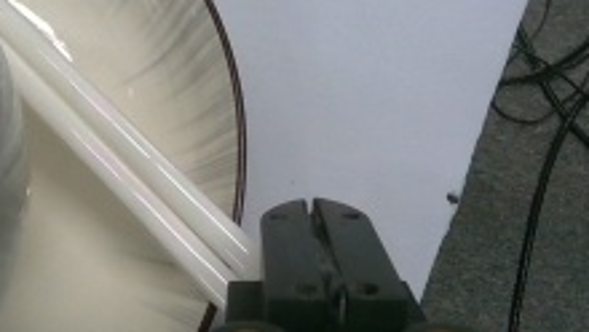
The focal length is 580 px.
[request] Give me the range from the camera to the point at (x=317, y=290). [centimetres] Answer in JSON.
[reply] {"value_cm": 8.1}
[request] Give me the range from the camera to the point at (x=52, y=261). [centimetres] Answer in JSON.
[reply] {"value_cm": 13.6}
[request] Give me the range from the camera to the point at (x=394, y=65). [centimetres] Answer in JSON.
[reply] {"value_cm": 17.5}
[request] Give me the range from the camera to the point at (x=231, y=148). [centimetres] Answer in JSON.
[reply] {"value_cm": 12.9}
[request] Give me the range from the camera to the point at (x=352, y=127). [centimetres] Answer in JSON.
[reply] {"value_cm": 16.7}
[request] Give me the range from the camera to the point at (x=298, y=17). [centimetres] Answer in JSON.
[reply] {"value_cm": 17.5}
